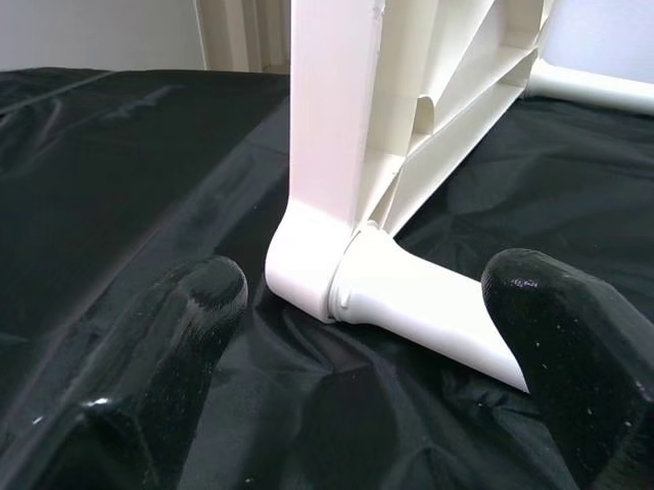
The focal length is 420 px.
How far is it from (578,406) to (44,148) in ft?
1.323

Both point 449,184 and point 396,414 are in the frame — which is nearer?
point 396,414

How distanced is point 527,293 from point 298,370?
101 mm

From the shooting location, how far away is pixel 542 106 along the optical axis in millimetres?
500

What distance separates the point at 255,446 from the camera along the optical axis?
5.20 inches

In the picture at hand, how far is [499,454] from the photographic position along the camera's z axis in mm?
134

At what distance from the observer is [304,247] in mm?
175

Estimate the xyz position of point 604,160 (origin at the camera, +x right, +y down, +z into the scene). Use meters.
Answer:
(0.236, -0.072, 0.356)

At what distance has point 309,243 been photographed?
0.572ft

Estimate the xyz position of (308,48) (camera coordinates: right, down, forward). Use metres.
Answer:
(-0.007, -0.062, 0.132)

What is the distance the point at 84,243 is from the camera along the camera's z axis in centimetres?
22.4

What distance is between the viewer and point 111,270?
205 mm

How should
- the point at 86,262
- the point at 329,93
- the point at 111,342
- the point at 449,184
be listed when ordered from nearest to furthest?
the point at 111,342 → the point at 329,93 → the point at 86,262 → the point at 449,184

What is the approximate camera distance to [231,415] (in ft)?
0.461

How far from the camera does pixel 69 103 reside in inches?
18.04

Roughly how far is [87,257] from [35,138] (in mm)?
221

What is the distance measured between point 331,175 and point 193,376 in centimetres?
10.2

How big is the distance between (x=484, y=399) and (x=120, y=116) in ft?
1.400

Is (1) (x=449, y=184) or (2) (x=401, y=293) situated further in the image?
(1) (x=449, y=184)

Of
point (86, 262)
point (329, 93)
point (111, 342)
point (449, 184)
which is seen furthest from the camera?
point (449, 184)

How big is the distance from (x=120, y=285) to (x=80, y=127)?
273mm

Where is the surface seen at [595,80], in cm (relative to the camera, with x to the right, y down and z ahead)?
(32.0, -19.8, 49.9)

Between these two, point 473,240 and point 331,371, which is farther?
point 473,240
